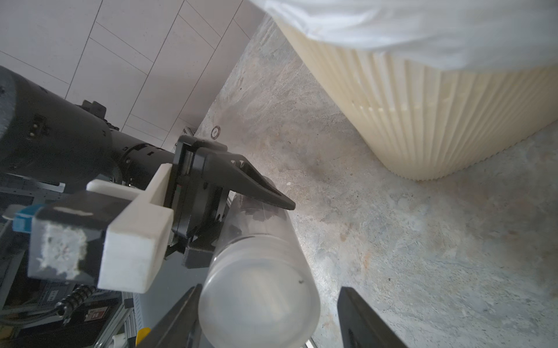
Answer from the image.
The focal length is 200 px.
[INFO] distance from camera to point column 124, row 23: 50.3 cm
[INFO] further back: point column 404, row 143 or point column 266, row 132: point column 266, row 132
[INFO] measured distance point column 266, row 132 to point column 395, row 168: 29.6 cm
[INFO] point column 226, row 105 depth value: 60.2 cm
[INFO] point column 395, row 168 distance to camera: 24.8 cm
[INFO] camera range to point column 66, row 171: 14.7 cm
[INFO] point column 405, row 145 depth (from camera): 16.2 cm
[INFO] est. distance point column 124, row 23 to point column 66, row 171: 56.5 cm
